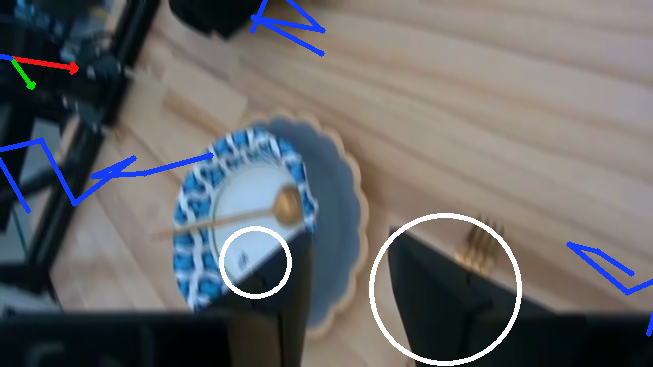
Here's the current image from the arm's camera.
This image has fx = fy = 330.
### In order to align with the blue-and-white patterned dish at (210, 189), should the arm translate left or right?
left

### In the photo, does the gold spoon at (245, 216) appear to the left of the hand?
yes

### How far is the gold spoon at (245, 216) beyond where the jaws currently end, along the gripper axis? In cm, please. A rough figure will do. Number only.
21

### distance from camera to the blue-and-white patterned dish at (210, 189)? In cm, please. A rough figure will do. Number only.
36

